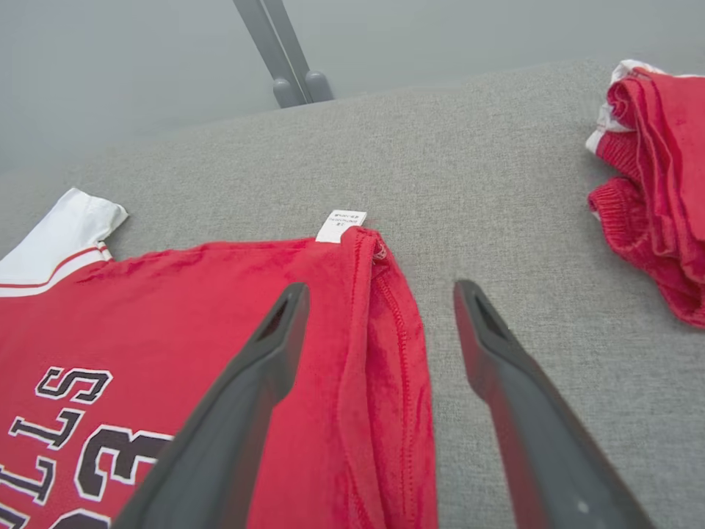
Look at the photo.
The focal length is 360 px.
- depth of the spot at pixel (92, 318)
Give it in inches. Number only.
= 11
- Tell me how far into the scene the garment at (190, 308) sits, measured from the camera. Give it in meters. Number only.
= 0.26
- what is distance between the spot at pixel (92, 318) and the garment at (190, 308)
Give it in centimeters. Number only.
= 9
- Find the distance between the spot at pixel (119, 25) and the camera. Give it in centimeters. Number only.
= 63
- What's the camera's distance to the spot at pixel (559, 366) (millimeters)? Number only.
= 179
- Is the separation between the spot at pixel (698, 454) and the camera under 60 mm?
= no
